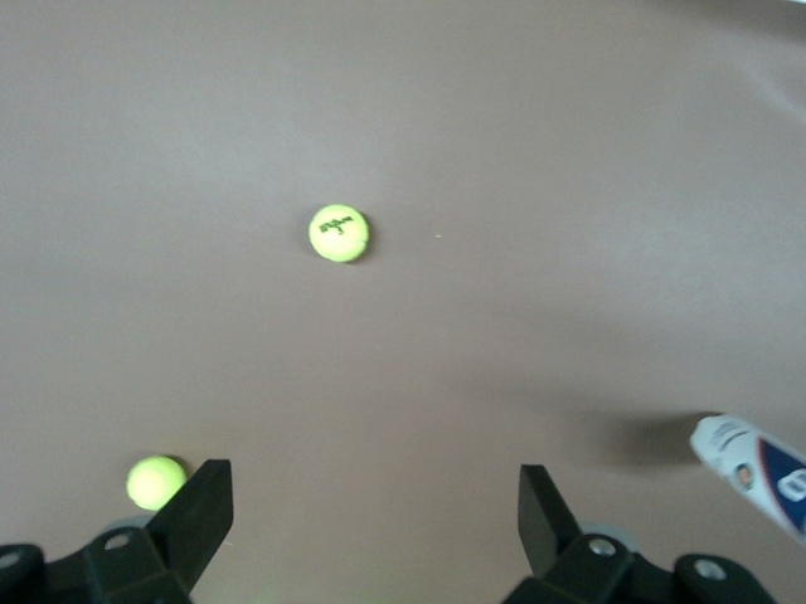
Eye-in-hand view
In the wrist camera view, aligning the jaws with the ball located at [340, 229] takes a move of 2.7 inches left and 4.6 inches up.
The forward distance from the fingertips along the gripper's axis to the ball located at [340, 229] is 16.5 inches.
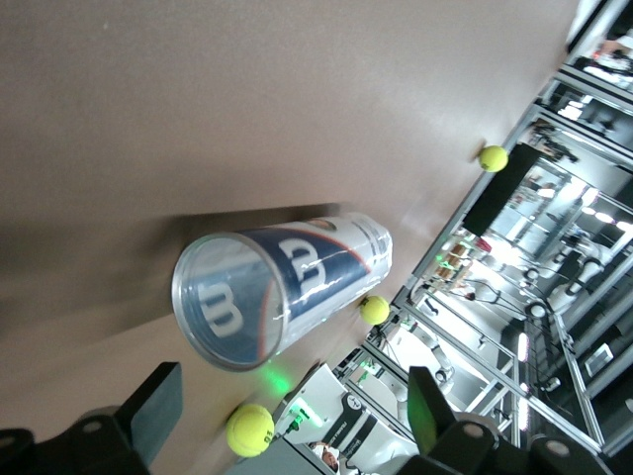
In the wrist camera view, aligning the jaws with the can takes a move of 1.1 inches left and 1.2 inches up.
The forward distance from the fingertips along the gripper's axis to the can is 2.4 inches.
